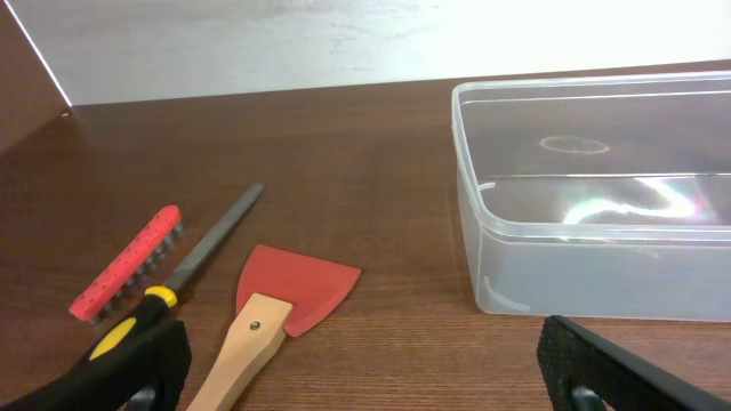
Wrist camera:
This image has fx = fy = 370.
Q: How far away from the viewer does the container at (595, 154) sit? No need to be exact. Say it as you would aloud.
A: Thirty-six centimetres.
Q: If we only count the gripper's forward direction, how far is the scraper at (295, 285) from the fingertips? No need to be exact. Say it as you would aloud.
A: Sixteen centimetres.
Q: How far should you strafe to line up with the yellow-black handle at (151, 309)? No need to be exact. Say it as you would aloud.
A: Left sixteen centimetres.
